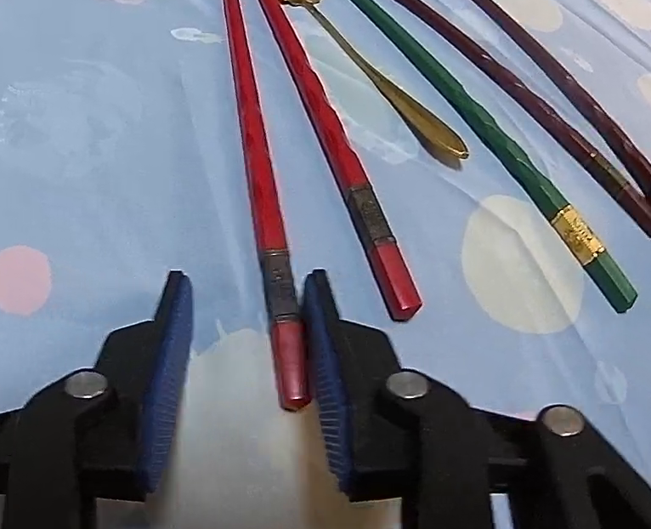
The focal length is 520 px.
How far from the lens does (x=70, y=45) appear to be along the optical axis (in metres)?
0.160

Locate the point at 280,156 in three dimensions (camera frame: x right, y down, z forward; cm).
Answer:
(-1.4, -3.2, 15.4)

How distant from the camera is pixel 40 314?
116 millimetres

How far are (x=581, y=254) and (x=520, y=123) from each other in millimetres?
58

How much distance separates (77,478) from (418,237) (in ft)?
0.367

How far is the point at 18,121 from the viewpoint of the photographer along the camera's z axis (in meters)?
0.140

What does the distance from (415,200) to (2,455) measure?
0.417 feet

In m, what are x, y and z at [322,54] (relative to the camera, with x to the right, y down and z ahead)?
(0.000, -0.076, 0.181)

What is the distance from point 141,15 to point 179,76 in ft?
0.128

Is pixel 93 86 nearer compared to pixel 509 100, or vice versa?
pixel 93 86

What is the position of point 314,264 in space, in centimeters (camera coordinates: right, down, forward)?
(-0.3, 0.0, 13.9)

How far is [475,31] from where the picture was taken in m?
0.209

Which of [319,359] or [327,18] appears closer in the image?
[319,359]

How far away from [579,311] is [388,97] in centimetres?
9.7

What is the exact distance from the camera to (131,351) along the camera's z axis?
9.2 centimetres

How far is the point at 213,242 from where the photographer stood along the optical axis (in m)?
0.136

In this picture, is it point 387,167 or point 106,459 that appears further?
point 387,167

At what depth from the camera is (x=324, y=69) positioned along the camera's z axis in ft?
0.581

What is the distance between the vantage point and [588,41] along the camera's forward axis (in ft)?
0.750

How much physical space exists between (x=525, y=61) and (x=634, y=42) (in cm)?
10.1

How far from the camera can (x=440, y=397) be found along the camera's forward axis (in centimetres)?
8.4

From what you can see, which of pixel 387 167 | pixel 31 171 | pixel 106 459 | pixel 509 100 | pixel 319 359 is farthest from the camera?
pixel 509 100

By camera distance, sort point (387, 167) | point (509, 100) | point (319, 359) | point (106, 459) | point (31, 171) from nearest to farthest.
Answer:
point (106, 459), point (319, 359), point (31, 171), point (387, 167), point (509, 100)
